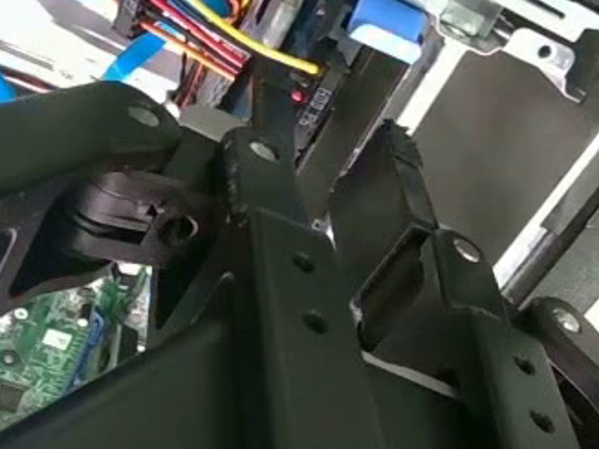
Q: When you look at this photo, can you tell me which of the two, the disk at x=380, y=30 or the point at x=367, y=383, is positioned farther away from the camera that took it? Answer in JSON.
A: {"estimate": "disk at x=380, y=30"}
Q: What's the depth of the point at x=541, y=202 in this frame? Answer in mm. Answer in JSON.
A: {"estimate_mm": 183}
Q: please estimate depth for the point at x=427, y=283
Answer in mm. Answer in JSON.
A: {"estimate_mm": 114}
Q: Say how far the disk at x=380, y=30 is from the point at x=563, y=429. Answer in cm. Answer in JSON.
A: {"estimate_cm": 9.7}
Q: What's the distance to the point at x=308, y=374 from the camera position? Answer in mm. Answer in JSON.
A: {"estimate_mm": 74}
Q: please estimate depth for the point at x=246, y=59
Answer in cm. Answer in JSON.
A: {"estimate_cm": 16.4}
